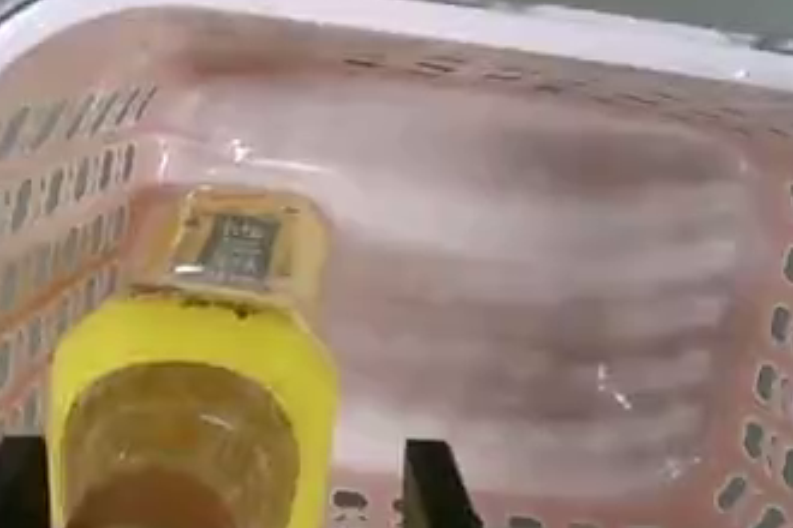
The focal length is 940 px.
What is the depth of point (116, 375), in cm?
18.2
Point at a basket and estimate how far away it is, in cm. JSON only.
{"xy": [702, 286], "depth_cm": 34.9}
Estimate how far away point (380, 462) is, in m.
0.357
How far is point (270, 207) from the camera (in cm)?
32.1
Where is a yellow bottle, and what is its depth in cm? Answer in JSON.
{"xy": [191, 390], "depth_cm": 17.7}
